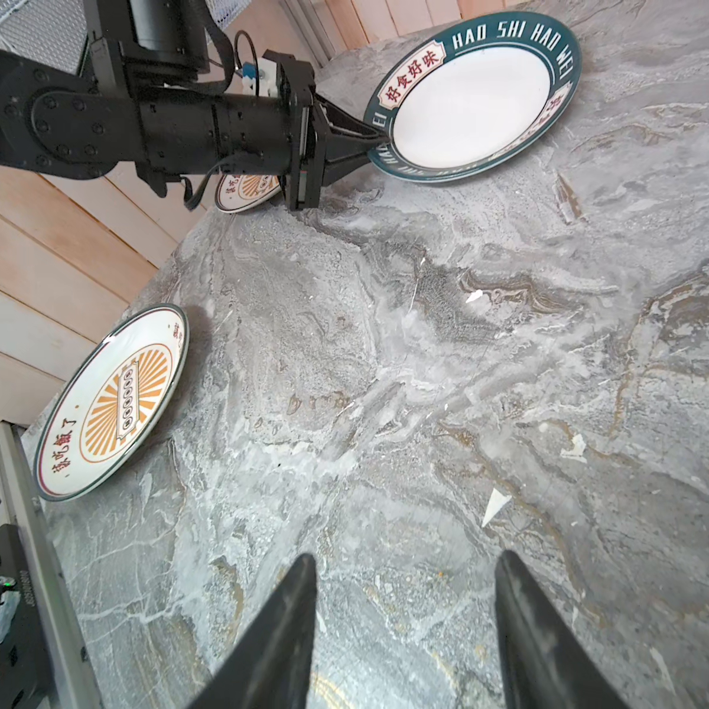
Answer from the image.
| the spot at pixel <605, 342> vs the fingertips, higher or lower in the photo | Higher. |
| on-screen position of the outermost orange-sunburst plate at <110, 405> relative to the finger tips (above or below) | Above. |
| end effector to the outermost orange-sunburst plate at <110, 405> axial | 28.8 cm. |
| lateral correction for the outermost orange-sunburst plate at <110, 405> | Left. |
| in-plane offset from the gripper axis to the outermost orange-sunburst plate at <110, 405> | 30.3 cm left, 14.9 cm down. |
